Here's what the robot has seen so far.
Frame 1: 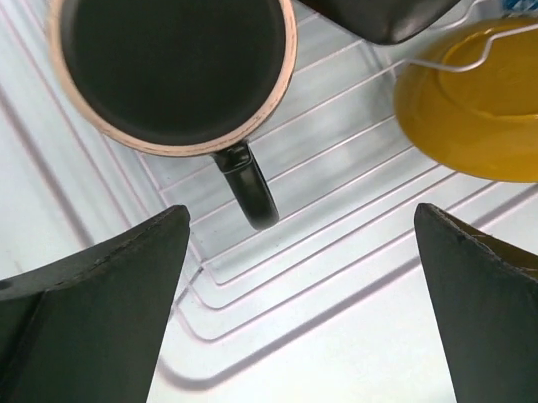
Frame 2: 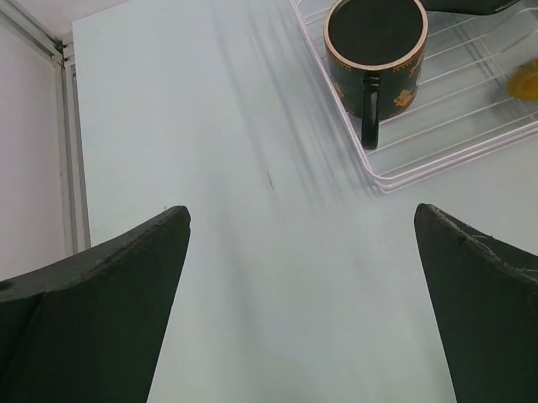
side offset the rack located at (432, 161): right 15.2 centimeters
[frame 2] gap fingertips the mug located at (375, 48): 28.0 centimeters
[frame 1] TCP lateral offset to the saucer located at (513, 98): right 12.5 centimeters
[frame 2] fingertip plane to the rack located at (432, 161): 21.3 centimeters
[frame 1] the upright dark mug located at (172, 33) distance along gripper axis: 7.2 centimeters
